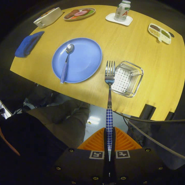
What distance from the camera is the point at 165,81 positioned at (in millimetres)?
282

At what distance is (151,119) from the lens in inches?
12.32

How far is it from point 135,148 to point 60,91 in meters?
0.35

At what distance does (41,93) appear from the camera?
70.9 centimetres

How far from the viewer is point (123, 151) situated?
0.188 ft

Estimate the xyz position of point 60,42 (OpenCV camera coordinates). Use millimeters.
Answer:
(-170, -275, 315)

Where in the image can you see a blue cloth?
(28, 44)

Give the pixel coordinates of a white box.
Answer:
(48, 17)

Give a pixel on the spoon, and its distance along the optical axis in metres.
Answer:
(66, 61), 0.306 metres

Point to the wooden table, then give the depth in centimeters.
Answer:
(139, 46), 28.1 centimeters

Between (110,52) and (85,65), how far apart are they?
11.7cm

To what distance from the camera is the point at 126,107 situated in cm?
32.5

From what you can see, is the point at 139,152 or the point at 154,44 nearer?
the point at 139,152

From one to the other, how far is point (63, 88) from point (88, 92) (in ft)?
0.35

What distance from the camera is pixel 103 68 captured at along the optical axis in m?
0.32

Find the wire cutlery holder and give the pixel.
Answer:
[128, 78]

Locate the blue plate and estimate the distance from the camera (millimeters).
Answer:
(76, 60), 315 millimeters

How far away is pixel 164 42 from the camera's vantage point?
0.25 m

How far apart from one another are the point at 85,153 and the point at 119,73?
12.15 inches

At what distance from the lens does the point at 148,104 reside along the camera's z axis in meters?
0.29

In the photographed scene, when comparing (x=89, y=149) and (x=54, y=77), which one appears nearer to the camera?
(x=89, y=149)

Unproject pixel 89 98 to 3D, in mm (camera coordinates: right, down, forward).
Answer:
(-13, 29, 336)

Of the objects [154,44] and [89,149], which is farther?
[154,44]
